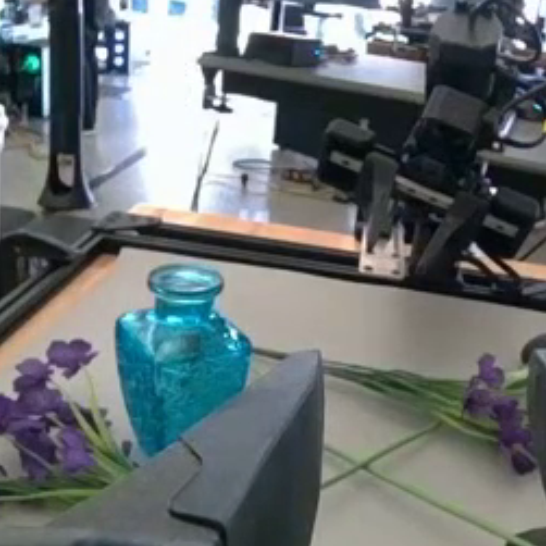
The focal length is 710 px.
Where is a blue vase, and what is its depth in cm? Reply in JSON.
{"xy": [181, 353], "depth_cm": 42.2}
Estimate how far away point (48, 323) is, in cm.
60.1
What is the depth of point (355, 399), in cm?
55.8
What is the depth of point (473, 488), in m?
0.481
